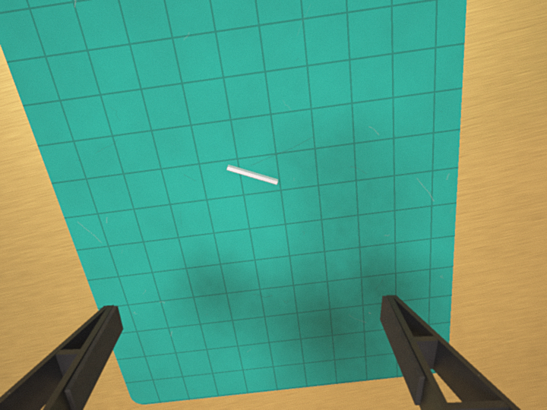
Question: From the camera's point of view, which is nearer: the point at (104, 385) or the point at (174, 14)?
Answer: That's the point at (174, 14).

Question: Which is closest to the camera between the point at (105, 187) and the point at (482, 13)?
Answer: It's the point at (482, 13).

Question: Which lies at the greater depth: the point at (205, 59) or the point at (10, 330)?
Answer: That's the point at (10, 330).

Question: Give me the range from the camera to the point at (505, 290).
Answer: Close to 29.7 cm.

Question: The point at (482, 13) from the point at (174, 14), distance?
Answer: ~18.3 cm

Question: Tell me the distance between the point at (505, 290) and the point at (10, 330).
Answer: approx 39.9 cm

